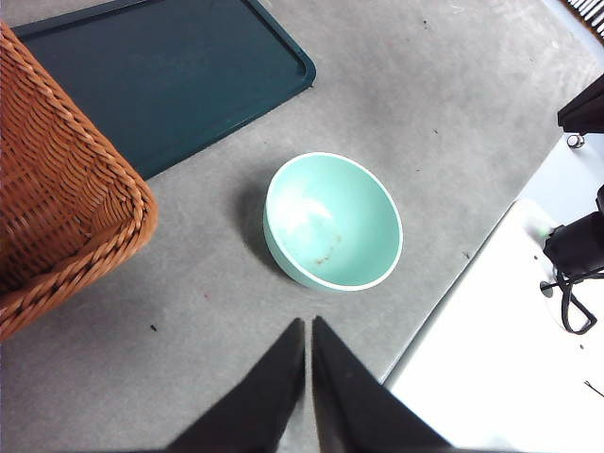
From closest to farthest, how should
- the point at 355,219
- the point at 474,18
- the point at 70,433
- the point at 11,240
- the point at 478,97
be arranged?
the point at 70,433 → the point at 11,240 → the point at 355,219 → the point at 478,97 → the point at 474,18

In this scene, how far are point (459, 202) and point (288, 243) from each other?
0.225 metres

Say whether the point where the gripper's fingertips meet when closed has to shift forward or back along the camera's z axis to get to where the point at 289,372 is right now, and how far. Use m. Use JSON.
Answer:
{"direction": "back", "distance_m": 0.033}

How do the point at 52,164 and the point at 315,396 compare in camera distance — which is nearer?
the point at 315,396

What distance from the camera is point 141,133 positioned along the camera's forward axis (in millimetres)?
357

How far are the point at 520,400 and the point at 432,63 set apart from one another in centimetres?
42.5

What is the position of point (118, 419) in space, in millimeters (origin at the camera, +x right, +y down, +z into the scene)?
(-121, 122, 273)

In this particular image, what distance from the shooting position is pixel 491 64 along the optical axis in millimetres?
643

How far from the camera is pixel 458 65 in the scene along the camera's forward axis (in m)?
0.606

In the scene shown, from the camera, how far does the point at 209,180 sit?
371mm

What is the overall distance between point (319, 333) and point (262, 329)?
0.237 metres

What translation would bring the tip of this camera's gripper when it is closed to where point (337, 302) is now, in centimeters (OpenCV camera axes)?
(2.4, 3.6, 25.1)

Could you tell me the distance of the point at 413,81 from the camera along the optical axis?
21.61 inches

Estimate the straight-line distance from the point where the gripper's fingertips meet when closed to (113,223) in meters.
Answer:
0.206

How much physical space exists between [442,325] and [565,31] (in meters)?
0.705

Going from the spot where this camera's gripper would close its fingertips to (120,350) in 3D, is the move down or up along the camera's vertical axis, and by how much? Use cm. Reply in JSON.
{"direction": "down", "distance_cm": 5.4}

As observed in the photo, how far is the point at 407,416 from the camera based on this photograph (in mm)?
75

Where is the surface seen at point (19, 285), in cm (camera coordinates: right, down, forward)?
(-18.3, 3.7, 27.2)

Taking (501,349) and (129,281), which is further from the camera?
(501,349)

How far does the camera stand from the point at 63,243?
29.4cm

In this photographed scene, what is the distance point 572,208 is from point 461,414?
353mm

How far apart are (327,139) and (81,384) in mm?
307

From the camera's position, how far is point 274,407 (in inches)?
3.05

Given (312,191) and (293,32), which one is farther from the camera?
(293,32)

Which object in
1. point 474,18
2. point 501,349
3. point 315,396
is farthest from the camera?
point 474,18

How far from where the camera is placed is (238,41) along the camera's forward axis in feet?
1.465

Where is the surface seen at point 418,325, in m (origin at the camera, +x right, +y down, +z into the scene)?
(0.101, 0.091, 0.397)
